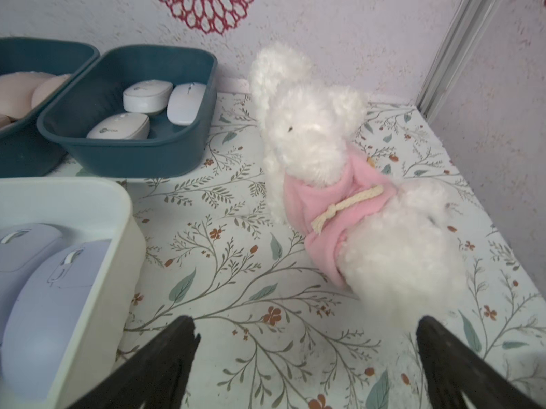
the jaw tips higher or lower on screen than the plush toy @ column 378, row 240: lower
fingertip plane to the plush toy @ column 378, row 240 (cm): 6.3
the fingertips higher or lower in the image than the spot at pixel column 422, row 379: higher
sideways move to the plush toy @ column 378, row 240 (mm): 47 to the right
